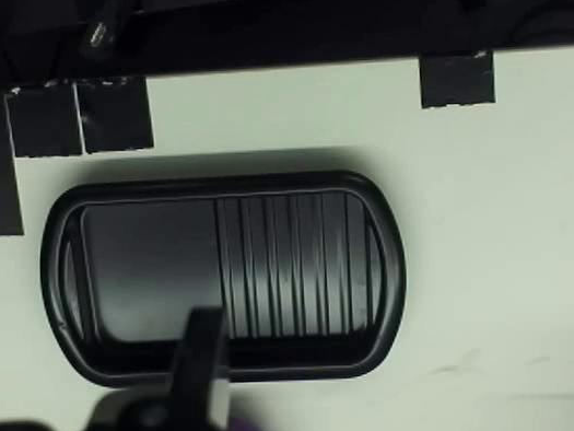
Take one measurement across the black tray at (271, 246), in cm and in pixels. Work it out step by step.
True size ≈ 26.1 cm
Edges: (42, 286), (404, 271)
Apparent size = sqrt((404 - 42)^2 + (286 - 271)^2) = 362 px
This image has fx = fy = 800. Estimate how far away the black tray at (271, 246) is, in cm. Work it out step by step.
Distance = focal length * true size / apparent size = 800 * 26.1 / 362 = 57.7 cm
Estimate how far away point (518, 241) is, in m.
0.57
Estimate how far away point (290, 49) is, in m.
0.82
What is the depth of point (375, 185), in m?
0.57
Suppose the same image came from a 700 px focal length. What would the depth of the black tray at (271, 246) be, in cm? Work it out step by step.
Distance = focal length * true size / apparent size = 700 * 26.1 / 362 = 50.5 cm
